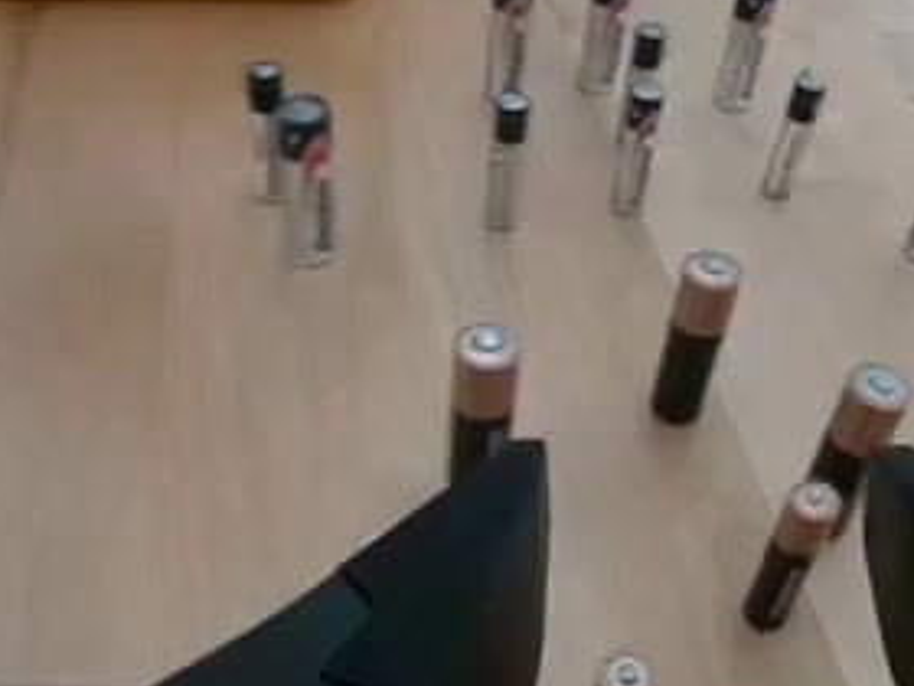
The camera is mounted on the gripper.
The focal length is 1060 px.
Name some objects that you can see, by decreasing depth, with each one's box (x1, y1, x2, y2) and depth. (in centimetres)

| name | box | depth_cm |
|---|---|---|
| silver and black battery | [623, 23, 669, 91] | 32.0 |
| silver and black battery | [761, 69, 829, 203] | 31.1 |
| silver and black battery | [610, 82, 666, 216] | 29.7 |
| silver and black battery | [483, 91, 532, 232] | 28.2 |
| silver and black battery | [245, 62, 284, 206] | 27.5 |
| silver and black battery | [274, 95, 339, 268] | 25.6 |
| copper-top black battery | [650, 252, 741, 425] | 23.3 |
| silver and black battery | [806, 363, 911, 539] | 21.2 |
| silver and black battery | [447, 323, 519, 483] | 20.8 |
| silver and black battery | [741, 480, 842, 630] | 20.0 |

